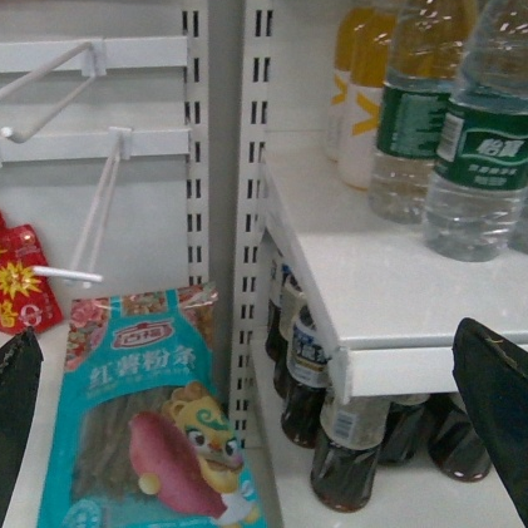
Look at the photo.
Input: What side-to-side motion aligns the claw with the teal sweet-potato-noodle bag @ x=151, y=429? (Unit: centimeters) Reply in plain English.
Output: My estimate is 5.1 centimetres to the left.
Input: What's the z-distance of the teal sweet-potato-noodle bag @ x=151, y=429 from the camera? (Unit: centimeters) Reply in plain English.
Output: About 48.8 centimetres from the camera.
